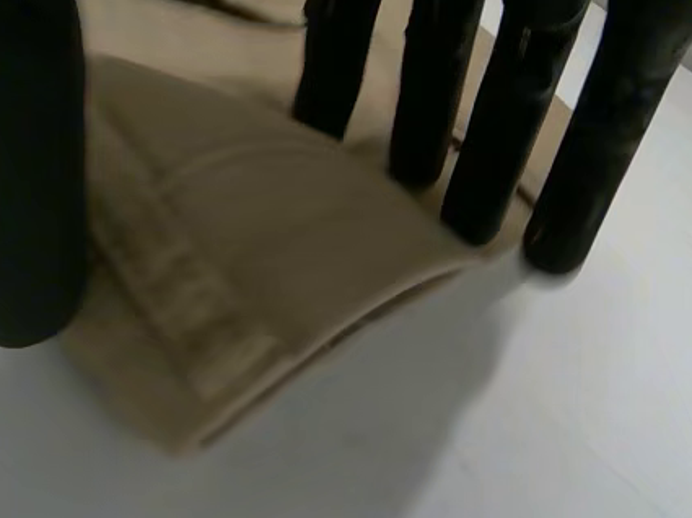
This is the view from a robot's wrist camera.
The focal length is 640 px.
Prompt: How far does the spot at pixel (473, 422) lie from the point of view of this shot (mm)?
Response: 151 mm

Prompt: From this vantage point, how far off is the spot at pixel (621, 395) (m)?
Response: 0.186 m

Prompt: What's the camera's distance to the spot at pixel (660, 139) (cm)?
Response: 38.2 cm

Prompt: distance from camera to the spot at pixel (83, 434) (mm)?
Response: 107 mm

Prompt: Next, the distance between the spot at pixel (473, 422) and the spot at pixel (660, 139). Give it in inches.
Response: 11.7 in

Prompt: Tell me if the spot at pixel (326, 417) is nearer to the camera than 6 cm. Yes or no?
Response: no

